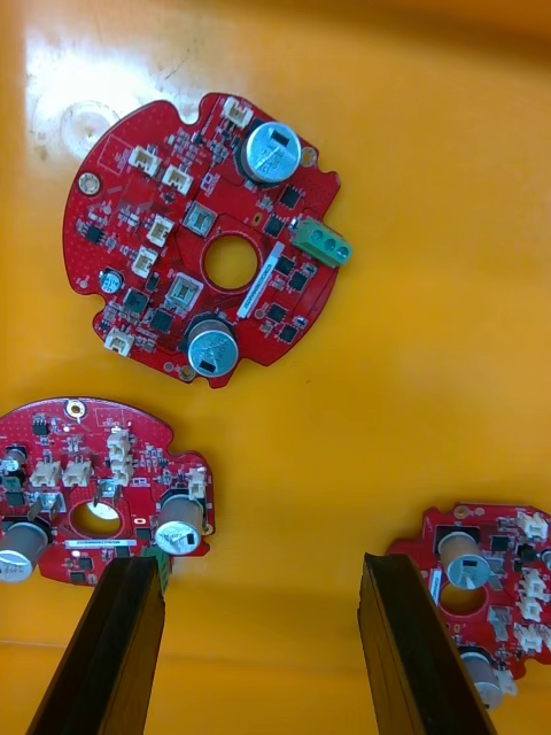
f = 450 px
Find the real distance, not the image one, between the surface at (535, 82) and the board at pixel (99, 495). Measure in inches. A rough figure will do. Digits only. 8
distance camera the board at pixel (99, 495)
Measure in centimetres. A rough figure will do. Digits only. 17
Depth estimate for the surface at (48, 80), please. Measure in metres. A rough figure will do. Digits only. 0.14
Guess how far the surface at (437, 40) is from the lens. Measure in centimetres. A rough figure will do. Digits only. 14
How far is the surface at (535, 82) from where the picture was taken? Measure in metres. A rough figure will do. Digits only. 0.15
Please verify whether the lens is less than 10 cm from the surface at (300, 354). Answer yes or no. No.
